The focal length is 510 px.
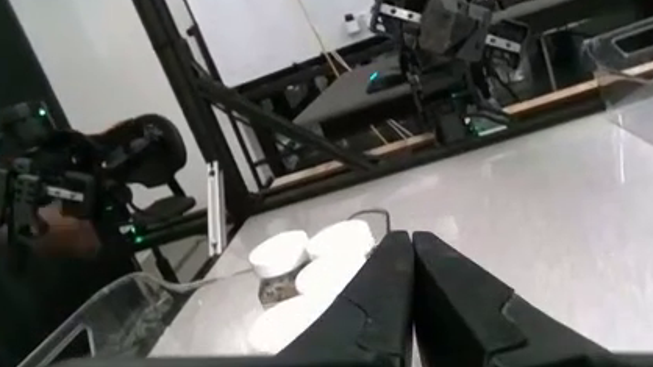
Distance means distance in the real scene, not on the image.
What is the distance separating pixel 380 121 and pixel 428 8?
1.862 feet

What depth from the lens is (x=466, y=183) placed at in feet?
2.034

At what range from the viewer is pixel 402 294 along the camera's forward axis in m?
0.073

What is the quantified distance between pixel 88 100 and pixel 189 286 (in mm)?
2312

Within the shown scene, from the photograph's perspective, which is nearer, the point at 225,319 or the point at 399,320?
the point at 399,320

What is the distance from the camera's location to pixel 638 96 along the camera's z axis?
0.513 meters

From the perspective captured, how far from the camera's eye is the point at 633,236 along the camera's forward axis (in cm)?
39.4

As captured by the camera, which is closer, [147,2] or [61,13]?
[147,2]

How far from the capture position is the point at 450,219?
1.788ft

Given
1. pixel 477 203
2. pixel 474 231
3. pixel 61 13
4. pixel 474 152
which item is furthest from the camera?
pixel 61 13

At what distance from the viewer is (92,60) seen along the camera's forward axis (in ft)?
8.507

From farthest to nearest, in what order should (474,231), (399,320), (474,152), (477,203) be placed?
(474,152), (477,203), (474,231), (399,320)

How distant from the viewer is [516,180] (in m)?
0.572

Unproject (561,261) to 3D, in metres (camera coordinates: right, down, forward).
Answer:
(0.192, 0.064, 0.400)

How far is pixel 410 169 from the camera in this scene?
0.741 m

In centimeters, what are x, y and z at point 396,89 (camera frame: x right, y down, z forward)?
(15.6, -20.9, 111.1)

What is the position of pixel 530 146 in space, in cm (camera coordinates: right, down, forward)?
(27.2, -5.0, 65.4)

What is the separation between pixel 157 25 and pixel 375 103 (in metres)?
0.525

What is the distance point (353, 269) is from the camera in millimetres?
290

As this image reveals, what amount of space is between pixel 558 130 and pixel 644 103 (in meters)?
0.167

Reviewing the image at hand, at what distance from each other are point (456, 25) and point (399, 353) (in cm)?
53.1

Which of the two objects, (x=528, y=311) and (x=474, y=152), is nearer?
(x=528, y=311)

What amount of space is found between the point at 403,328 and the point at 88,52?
286.3cm
